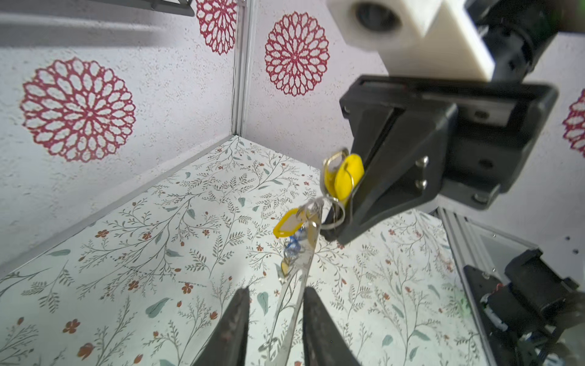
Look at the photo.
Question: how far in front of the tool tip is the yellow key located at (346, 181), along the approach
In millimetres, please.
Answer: Around 36 millimetres forward.

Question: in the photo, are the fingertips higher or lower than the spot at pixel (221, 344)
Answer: The fingertips are higher in the photo.

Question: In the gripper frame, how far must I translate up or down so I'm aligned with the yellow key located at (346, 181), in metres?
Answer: It's 0.04 metres up.

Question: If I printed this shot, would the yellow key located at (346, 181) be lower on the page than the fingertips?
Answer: No.

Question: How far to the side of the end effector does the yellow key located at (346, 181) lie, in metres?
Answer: 0.04 metres right, approximately.

